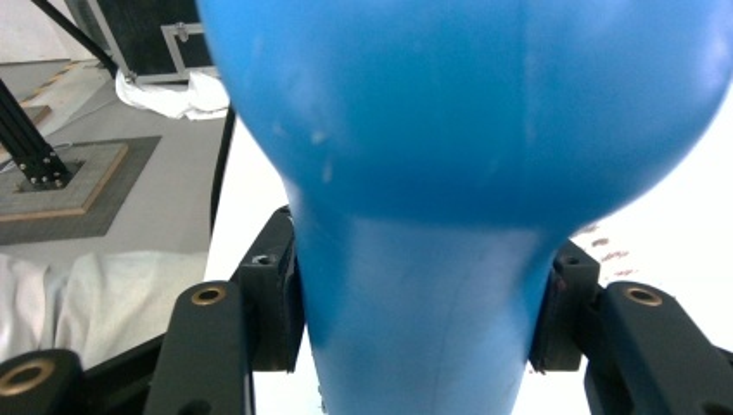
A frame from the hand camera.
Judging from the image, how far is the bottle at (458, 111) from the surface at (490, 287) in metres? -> 0.031
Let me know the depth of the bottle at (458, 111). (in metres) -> 0.041
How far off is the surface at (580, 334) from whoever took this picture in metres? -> 0.075
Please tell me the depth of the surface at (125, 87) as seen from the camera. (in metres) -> 1.814
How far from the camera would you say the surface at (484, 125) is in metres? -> 0.041
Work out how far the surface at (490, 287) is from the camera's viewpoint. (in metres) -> 0.059
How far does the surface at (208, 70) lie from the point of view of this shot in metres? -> 1.769
